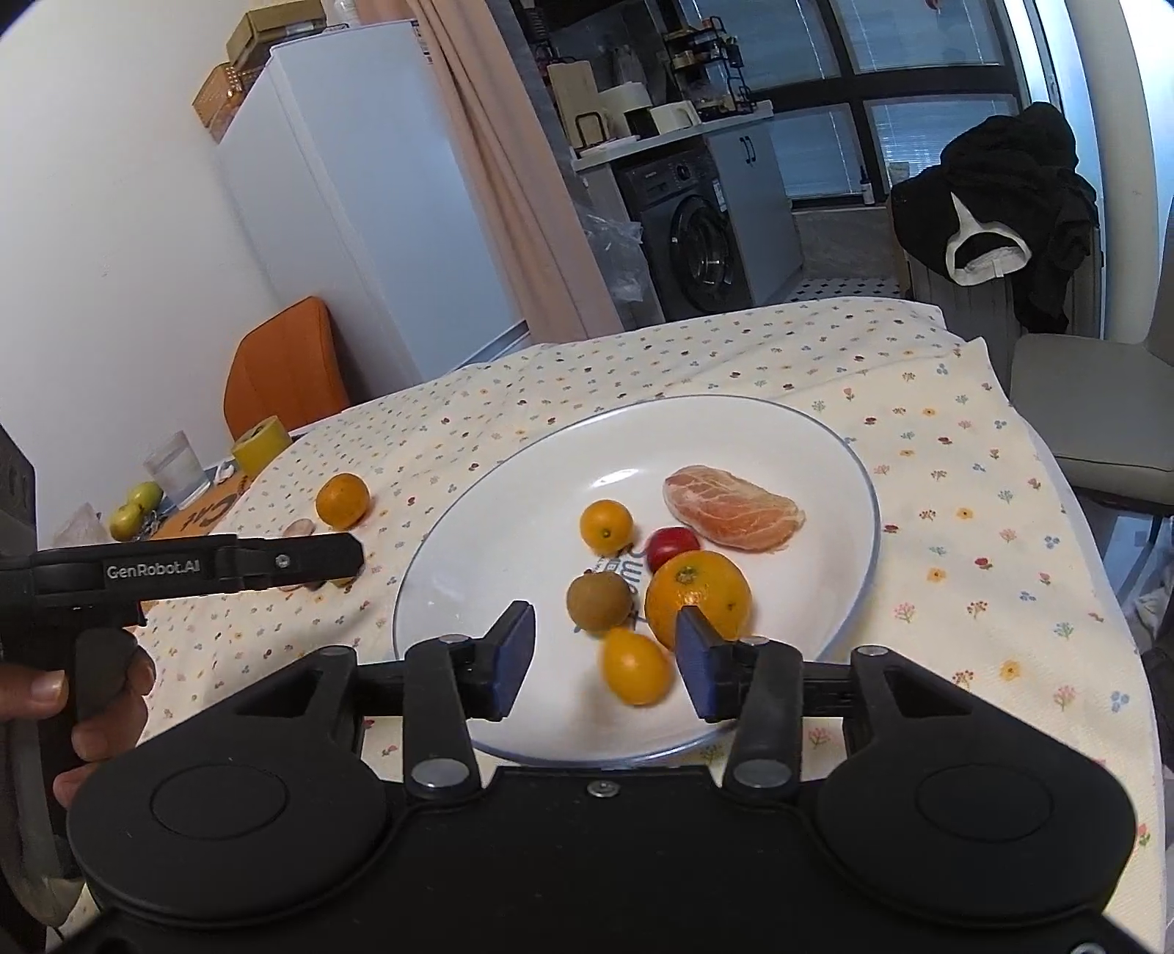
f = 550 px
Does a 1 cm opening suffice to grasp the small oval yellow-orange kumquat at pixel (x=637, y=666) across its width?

No

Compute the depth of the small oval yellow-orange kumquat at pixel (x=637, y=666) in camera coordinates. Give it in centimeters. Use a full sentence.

The small oval yellow-orange kumquat at pixel (x=637, y=666) sits 17.8 cm from the camera.

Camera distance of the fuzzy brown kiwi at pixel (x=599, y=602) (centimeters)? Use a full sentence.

From the lens, the fuzzy brown kiwi at pixel (x=599, y=602) is about 21.2 cm away.

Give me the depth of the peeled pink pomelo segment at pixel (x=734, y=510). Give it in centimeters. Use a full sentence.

In camera coordinates, the peeled pink pomelo segment at pixel (x=734, y=510) has a depth of 22.7 cm.

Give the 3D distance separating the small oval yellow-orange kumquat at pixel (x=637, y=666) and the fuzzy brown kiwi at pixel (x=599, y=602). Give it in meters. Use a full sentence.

The Euclidean distance from the small oval yellow-orange kumquat at pixel (x=637, y=666) to the fuzzy brown kiwi at pixel (x=599, y=602) measures 0.039 m.

